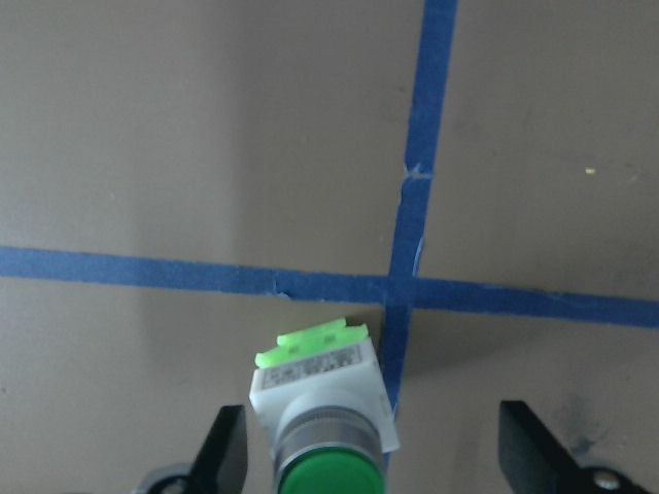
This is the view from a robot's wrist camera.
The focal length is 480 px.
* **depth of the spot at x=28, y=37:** 5 inches.
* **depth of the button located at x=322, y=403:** 5 inches.
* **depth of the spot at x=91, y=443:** 7 inches.
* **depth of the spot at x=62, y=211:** 6 inches.
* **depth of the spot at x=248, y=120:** 6 inches.
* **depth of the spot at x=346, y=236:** 6 inches.
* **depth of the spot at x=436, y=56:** 6 inches.
